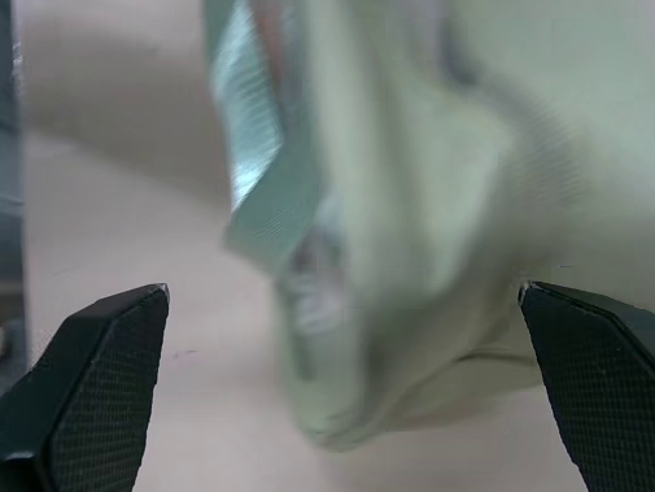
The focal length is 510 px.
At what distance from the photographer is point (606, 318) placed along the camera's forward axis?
3.15 inches

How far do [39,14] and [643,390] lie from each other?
353 millimetres

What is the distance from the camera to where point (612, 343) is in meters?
0.077

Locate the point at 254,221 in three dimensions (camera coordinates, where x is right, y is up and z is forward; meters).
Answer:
(-0.021, 0.007, 0.145)

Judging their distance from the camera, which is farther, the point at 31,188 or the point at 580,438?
the point at 31,188

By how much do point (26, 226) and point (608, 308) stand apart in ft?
0.836

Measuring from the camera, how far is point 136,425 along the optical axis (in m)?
0.081

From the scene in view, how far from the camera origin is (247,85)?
192 millimetres

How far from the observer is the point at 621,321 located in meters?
0.078

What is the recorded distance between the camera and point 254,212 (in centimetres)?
14.4

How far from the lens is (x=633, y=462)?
0.236ft

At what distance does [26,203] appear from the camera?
0.250 metres

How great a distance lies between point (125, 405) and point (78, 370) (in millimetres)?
15

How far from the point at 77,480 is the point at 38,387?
0.012 meters

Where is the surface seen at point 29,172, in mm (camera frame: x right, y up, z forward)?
(-156, 39, 257)

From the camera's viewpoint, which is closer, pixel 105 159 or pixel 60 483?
pixel 60 483

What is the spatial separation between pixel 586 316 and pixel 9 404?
3.29 inches

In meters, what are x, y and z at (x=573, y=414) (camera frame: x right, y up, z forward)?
(0.041, -0.028, 0.087)

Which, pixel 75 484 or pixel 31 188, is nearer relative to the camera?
pixel 75 484

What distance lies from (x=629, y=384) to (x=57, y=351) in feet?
0.259

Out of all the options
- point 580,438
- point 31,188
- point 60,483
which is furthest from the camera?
point 31,188

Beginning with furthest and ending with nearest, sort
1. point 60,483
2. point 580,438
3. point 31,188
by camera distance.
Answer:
point 31,188
point 580,438
point 60,483

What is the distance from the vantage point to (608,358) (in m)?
0.078
